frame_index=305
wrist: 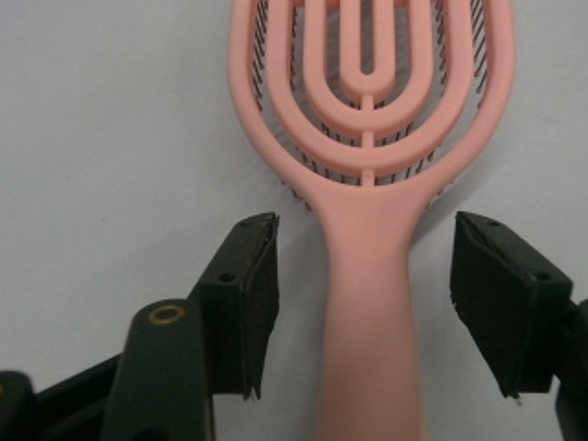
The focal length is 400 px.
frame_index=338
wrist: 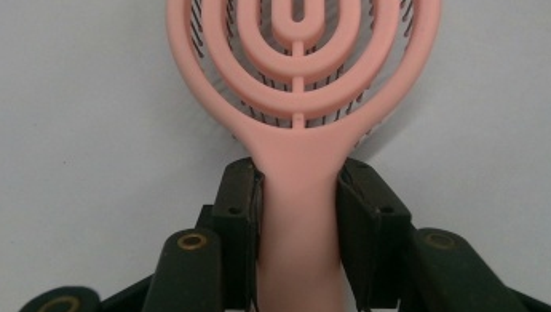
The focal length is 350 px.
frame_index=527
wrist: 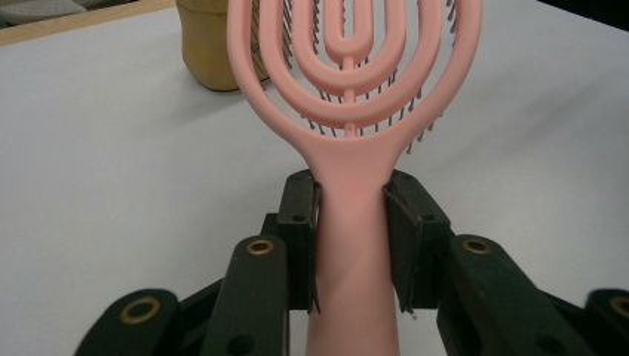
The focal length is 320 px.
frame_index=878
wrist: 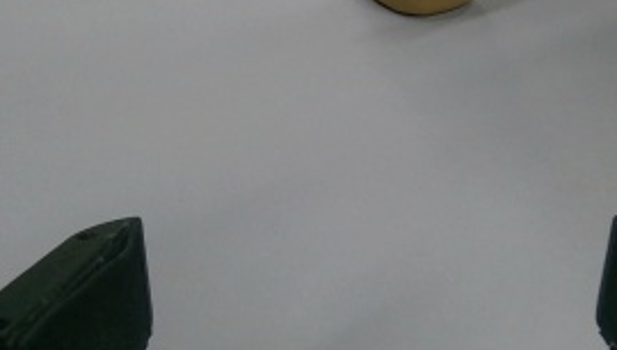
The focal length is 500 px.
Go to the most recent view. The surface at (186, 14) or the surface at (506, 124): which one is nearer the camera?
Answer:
the surface at (506, 124)
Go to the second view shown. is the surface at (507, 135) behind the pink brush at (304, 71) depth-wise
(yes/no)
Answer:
yes
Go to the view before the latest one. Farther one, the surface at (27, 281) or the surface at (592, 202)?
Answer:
the surface at (592, 202)
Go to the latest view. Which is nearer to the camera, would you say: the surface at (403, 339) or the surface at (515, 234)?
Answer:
the surface at (403, 339)
